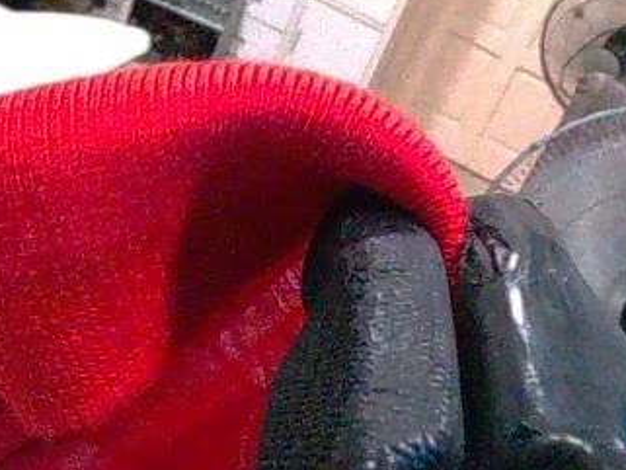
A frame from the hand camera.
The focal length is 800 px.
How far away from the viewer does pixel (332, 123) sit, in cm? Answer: 7.6 centimetres
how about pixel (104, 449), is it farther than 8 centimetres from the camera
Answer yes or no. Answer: yes
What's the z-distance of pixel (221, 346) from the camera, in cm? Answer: 10.5 centimetres
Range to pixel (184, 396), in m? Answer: 0.108 metres
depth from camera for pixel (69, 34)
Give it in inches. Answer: 31.8 inches
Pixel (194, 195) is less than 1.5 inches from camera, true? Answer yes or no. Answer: no
